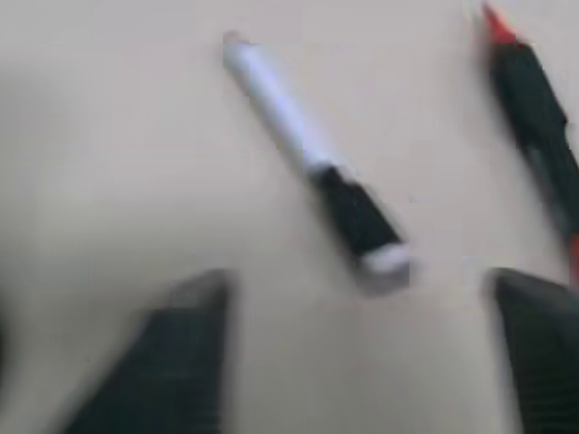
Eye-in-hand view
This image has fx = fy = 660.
| farther from viewpoint the spot at x=316, y=195 vs the spot at x=363, y=345 | the spot at x=316, y=195 |
| less depth (the spot at x=553, y=110 vs the spot at x=345, y=223) | the spot at x=345, y=223 |
| depth at the spot at x=551, y=167 | 18.2 cm |
| the spot at x=390, y=305 or the spot at x=463, y=127 in front | the spot at x=390, y=305 |
| 3D distance between the spot at x=463, y=127 and the spot at x=390, y=305 | 7.2 cm |
